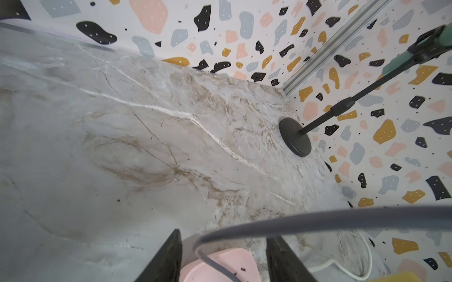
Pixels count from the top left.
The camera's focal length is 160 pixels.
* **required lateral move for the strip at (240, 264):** Right.
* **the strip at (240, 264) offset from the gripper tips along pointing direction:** 4 cm.
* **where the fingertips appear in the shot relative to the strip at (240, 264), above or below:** Above.
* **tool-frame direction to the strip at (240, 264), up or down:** Down.
